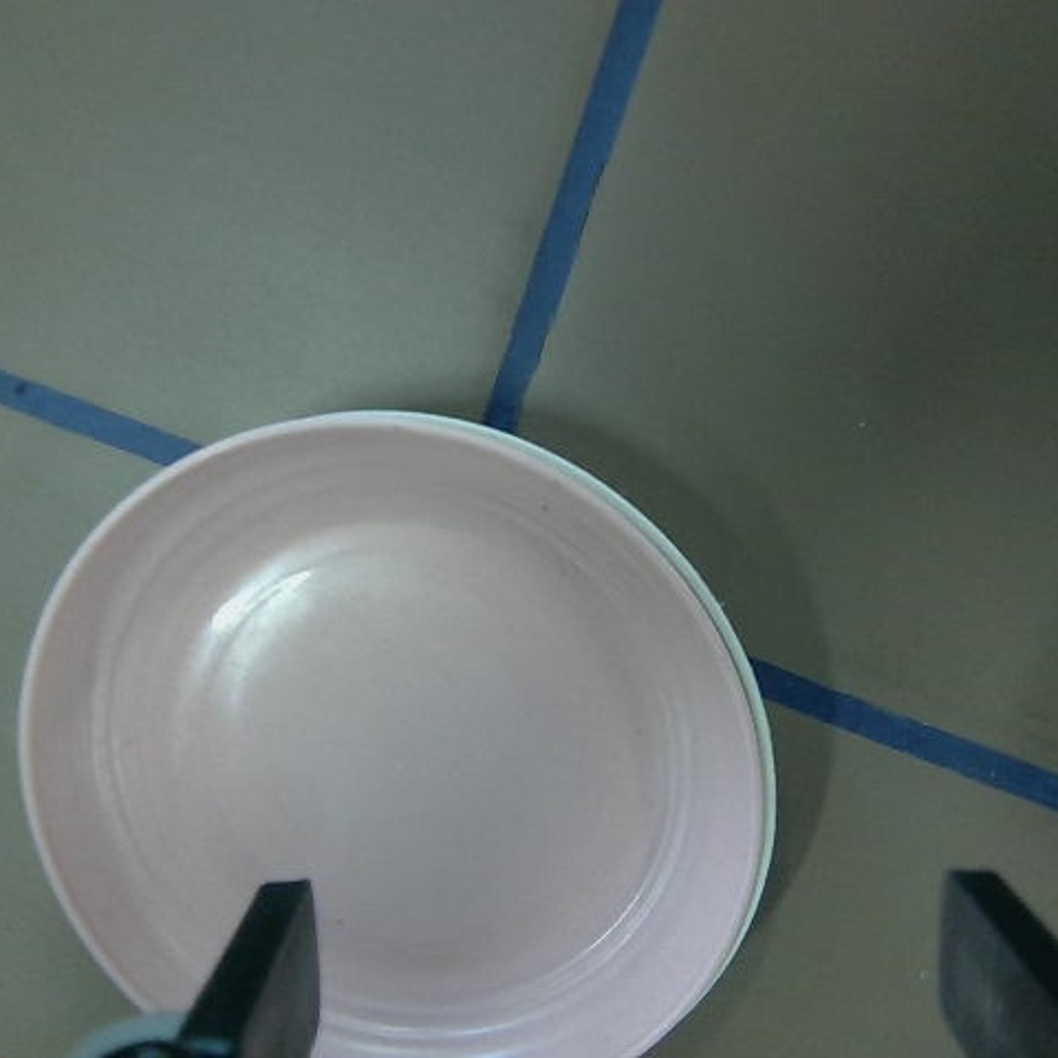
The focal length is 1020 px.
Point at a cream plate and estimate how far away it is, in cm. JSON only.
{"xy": [375, 655], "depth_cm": 29.2}
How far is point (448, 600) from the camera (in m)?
0.284
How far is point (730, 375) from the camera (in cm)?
26.7
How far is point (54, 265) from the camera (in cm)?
29.5
